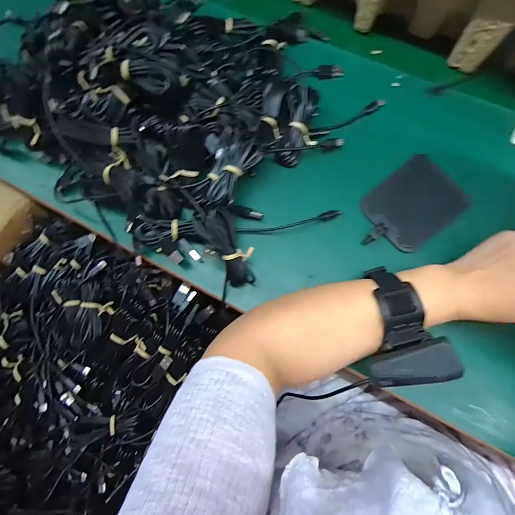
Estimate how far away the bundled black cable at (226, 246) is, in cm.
32.5
